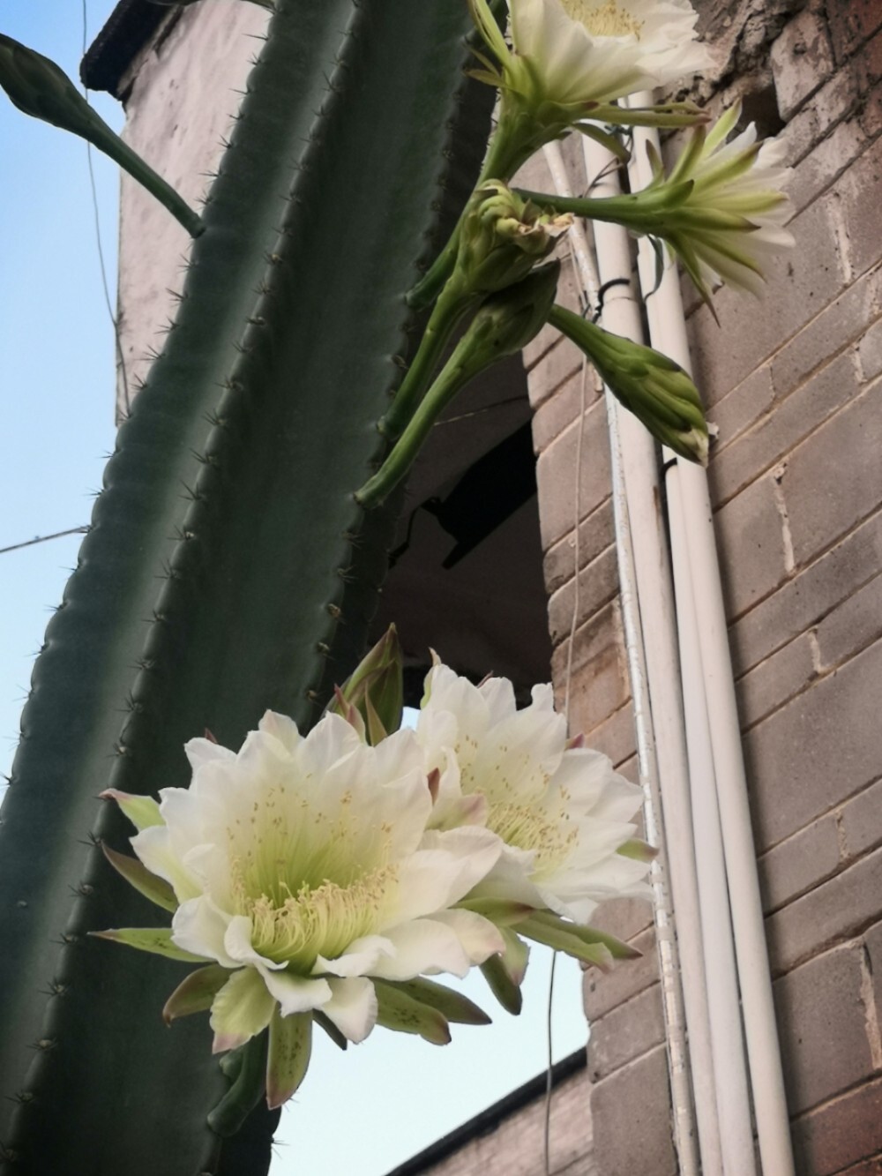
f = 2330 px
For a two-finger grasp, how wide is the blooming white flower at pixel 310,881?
about 14.8 centimeters

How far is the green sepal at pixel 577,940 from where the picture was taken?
about 91.0 centimeters

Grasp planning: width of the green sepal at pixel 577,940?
about 1.3 centimeters

